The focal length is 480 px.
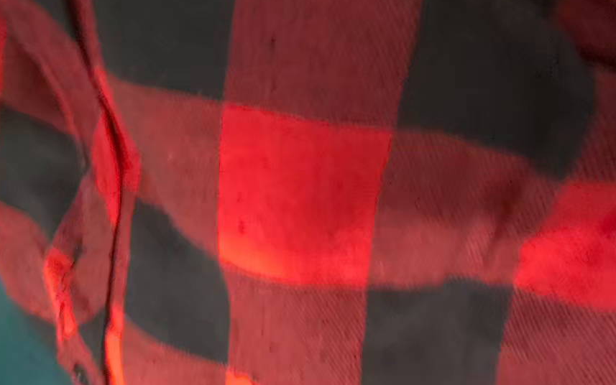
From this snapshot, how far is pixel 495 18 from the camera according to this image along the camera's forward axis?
106mm

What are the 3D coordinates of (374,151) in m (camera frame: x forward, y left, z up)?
(0.120, -0.014, 0.009)

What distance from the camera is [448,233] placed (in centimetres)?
12.4

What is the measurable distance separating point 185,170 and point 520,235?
0.265ft

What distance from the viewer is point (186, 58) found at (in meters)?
0.120

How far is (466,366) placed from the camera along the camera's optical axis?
14.2cm

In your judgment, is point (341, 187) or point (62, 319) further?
point (62, 319)

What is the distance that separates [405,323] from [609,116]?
6.4 centimetres

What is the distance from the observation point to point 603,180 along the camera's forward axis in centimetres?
11.1

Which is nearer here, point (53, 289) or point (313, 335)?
point (313, 335)

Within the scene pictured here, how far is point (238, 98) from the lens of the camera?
120 millimetres

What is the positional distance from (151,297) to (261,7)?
9.1 centimetres

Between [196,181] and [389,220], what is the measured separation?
50mm

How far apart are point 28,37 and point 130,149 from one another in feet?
0.148

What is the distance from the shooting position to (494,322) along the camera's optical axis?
0.441 ft

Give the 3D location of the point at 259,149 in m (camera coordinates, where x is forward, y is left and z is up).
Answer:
(0.124, 0.013, 0.010)

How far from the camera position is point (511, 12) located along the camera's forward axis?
0.105 m

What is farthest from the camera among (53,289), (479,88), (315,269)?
(53,289)

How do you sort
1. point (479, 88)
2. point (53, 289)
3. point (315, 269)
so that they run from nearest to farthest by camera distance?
point (479, 88) → point (315, 269) → point (53, 289)

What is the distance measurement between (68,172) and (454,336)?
13.3 centimetres

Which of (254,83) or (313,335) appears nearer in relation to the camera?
(254,83)

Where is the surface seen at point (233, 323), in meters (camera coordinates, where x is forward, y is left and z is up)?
(0.146, 0.023, -0.038)

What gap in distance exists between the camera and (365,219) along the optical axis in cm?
12.7
